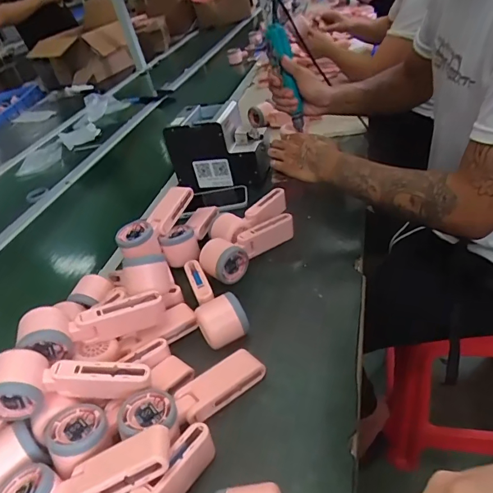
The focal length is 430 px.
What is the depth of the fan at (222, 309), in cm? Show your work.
Opposite edges: (189, 260), (232, 342)
Real size ≈ 12.9 cm
Size in pixels = √((232 - 189)² + (342 - 260)²) = 93 px
Distance = focal length × real size / size in pixels = 430 × 12.9 / 93 = 59.6 cm
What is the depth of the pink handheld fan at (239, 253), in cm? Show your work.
Opposite edges: (201, 266), (293, 234)
Real size ≈ 15.7 cm
Size in pixels = √((293 - 201)² + (266 - 234)²) = 97 px
Distance = focal length × real size / size in pixels = 430 × 15.7 / 97 = 69.6 cm
